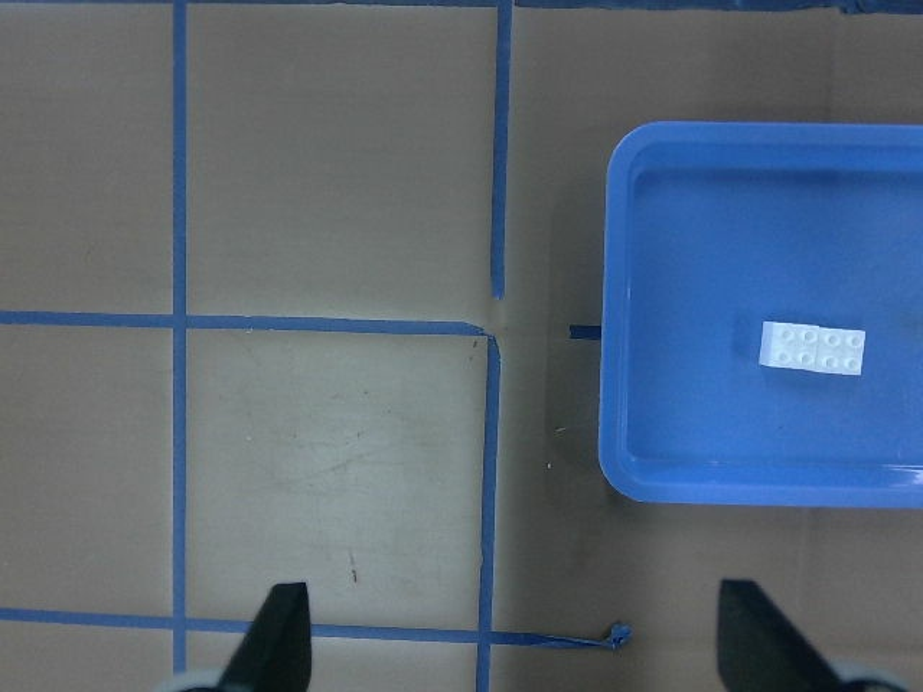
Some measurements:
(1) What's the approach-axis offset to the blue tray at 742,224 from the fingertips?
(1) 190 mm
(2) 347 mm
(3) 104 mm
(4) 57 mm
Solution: 2
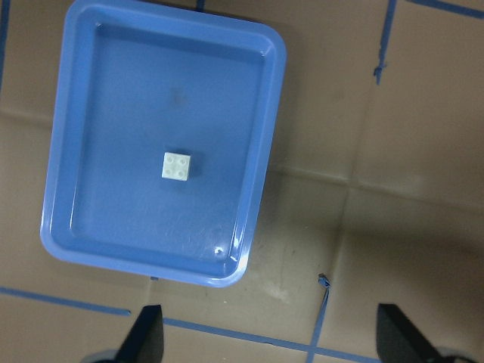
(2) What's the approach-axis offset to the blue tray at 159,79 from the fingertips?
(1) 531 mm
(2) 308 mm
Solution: 2
